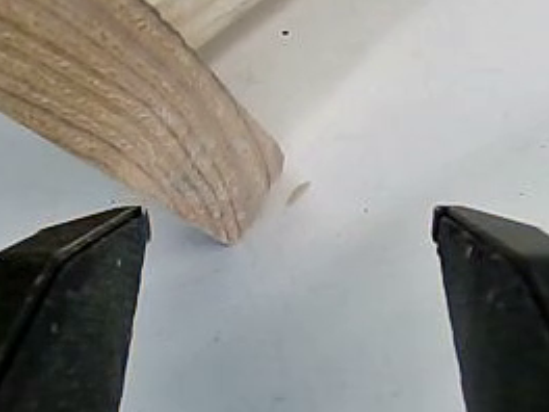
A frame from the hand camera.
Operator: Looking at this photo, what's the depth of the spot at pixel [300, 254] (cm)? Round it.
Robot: 14 cm.
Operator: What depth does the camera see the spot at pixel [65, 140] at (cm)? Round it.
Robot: 9 cm.
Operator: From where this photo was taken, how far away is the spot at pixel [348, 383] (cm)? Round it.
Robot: 12 cm.
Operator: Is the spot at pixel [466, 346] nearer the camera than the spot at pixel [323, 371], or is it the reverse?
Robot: The spot at pixel [466, 346].
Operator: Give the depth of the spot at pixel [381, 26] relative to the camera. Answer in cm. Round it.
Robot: 15 cm.
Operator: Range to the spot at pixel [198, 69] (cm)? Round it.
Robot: 11 cm.
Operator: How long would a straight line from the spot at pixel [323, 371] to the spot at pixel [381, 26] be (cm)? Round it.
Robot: 8 cm.
